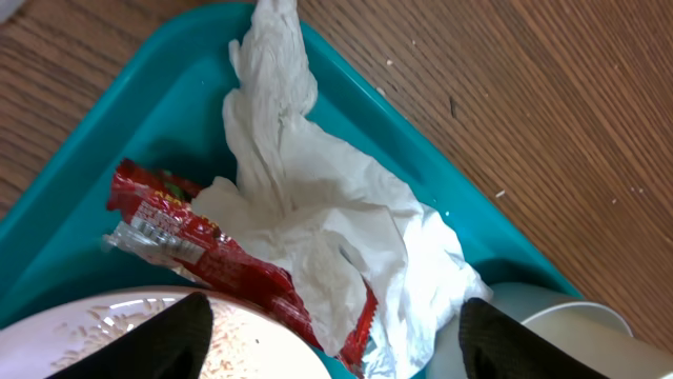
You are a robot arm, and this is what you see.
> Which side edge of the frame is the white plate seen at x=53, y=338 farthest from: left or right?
right
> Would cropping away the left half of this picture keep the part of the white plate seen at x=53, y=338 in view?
no
